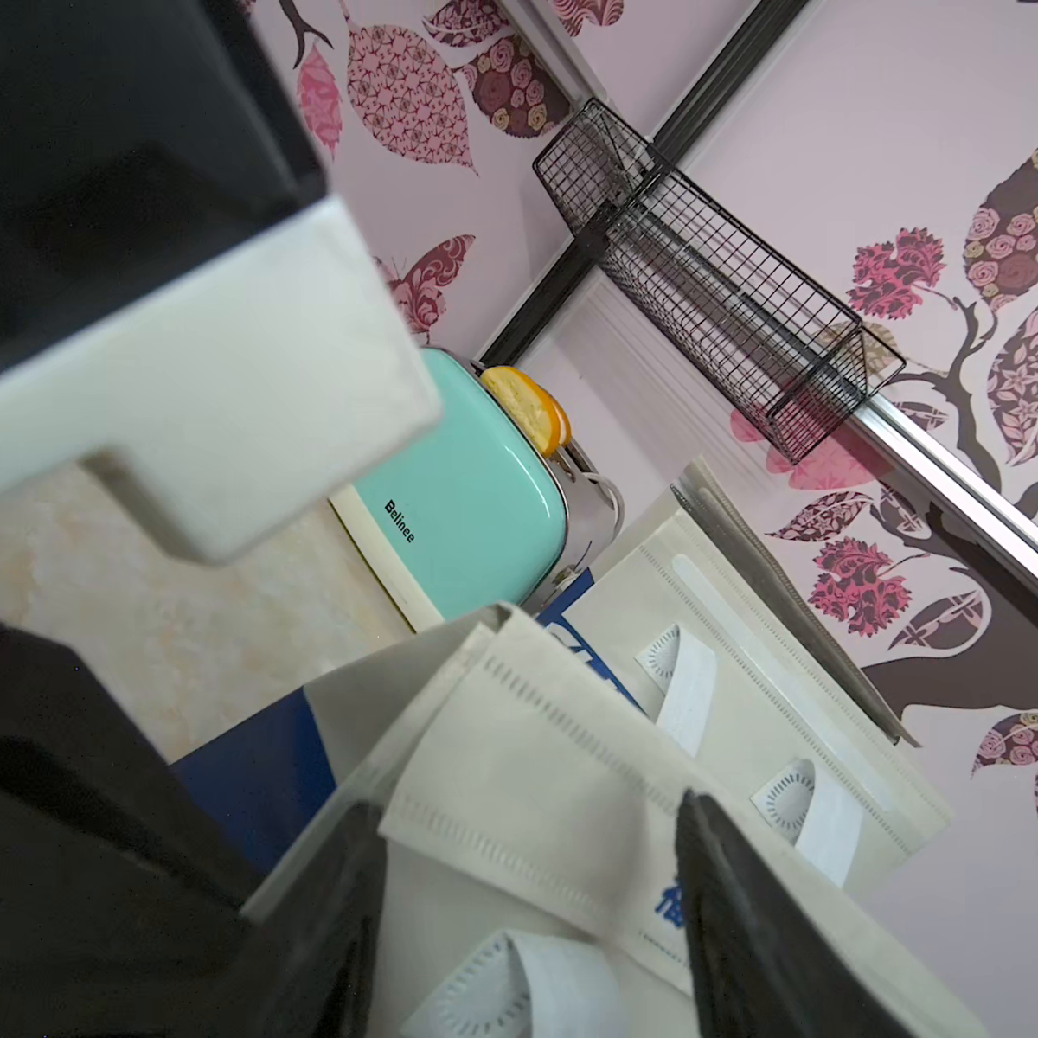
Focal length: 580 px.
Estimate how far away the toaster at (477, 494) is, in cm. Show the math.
Physical size ≈ 18.8 cm
Edges: (393, 599), (525, 435)
Size in the image = √((525 − 393)² + (599 − 435)²) = 211 px
Depth = focal length × physical size ÷ size in the image = 580 × 18.8 ÷ 211 = 51.7 cm
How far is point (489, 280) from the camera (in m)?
0.731
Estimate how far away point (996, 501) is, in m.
0.478
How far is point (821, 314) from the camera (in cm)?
58.6
